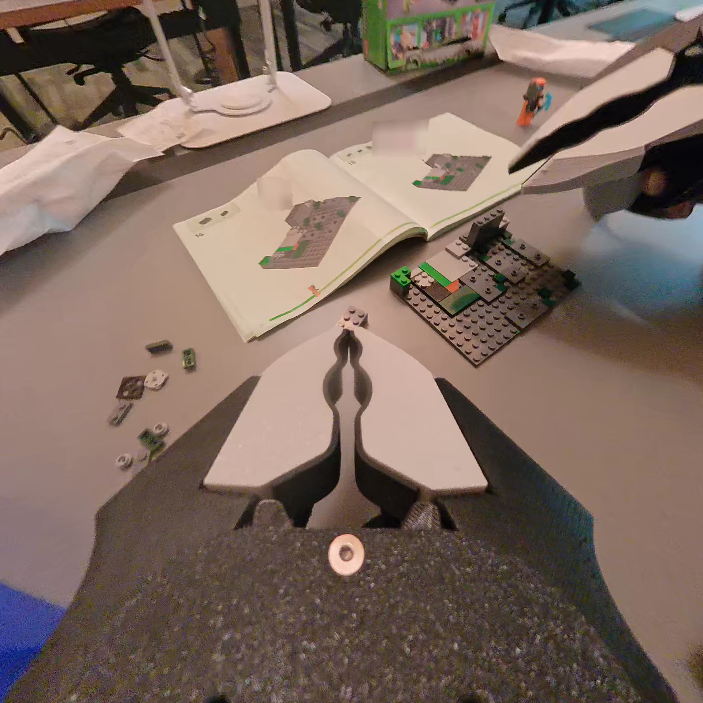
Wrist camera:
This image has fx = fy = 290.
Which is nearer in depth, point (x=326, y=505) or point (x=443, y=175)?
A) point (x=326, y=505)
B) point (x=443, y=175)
A

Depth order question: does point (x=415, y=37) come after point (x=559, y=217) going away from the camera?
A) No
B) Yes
B

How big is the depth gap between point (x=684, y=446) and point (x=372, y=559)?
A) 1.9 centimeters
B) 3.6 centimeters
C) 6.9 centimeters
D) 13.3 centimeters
D

